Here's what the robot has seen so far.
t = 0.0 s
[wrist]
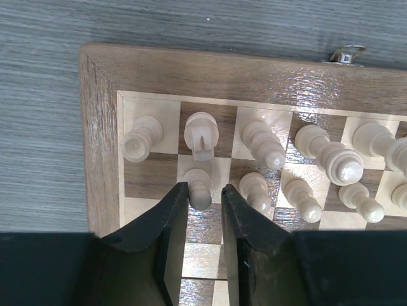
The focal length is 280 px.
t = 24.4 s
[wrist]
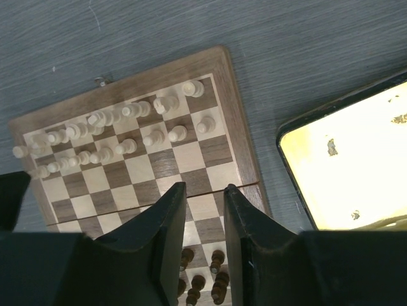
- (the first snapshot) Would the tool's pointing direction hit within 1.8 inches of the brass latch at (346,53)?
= no
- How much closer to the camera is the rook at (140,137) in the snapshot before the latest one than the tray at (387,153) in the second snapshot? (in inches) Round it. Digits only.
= 6
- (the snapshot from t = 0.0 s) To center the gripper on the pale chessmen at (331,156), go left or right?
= right
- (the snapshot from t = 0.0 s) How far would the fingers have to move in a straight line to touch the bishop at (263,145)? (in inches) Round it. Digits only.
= 2
